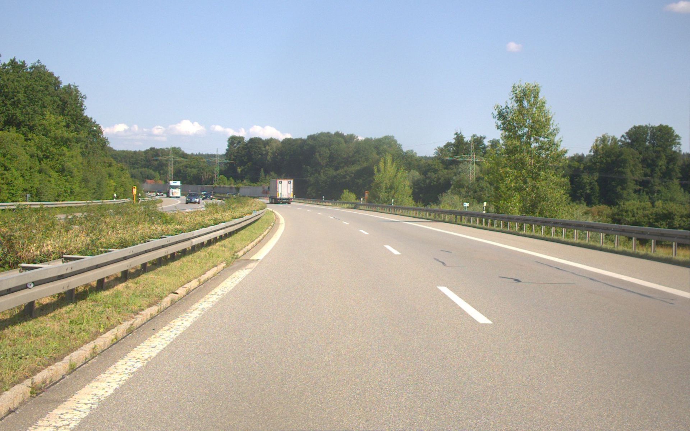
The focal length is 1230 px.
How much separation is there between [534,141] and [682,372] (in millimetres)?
59829

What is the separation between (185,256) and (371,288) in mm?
6357

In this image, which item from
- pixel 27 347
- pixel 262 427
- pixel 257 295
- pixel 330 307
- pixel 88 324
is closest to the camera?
pixel 262 427

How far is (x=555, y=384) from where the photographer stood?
9854mm

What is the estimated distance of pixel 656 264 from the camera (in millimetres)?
26376

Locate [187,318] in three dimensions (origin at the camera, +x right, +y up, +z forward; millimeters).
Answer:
(-1882, -1284, 14894)

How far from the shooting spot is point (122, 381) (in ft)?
32.6

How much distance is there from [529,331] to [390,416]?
5595 millimetres

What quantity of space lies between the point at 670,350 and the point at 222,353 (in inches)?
173

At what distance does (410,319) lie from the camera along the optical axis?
49.3ft

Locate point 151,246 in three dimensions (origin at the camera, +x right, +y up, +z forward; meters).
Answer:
(-2.80, -0.51, 18.08)

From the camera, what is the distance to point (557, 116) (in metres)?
69.9

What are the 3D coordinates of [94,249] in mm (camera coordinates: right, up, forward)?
(-3030, -470, 15018)

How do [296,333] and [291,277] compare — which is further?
[291,277]

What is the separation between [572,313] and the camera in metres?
15.9

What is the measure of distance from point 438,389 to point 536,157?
2491 inches

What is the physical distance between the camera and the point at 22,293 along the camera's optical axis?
10.9 meters

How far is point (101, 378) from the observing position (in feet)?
33.1

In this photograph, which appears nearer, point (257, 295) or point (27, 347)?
point (27, 347)

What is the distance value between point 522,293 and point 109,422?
1161cm

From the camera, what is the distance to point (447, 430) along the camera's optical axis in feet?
26.1

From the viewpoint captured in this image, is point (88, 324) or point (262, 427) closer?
point (262, 427)

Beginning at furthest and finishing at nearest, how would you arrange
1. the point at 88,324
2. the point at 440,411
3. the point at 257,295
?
the point at 257,295 > the point at 88,324 > the point at 440,411
